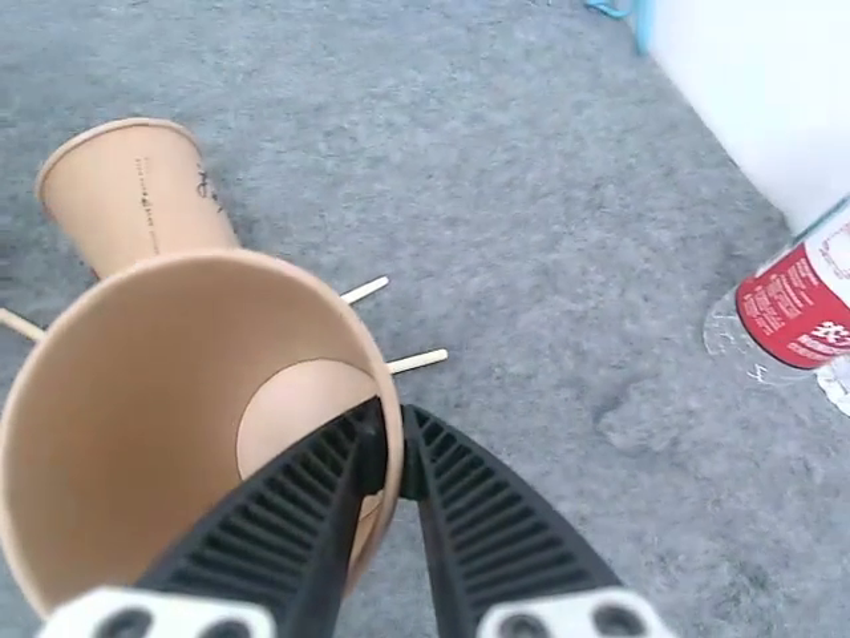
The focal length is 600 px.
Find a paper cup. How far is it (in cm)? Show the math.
Position in the image: (125, 186)
Edges: (64, 231), (204, 170)
Span in pixels = √((204 - 64)² + (231 - 170)²) = 153 px
Actual span ≈ 6.1 cm
Distance from the camera = focal length × actual span / span in pixels = 600 × 6.1 / 153 = 23.9 cm
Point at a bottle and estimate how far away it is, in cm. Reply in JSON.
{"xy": [780, 324], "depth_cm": 29.9}
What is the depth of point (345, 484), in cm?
10.6
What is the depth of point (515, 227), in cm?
35.9
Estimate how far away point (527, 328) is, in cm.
32.6
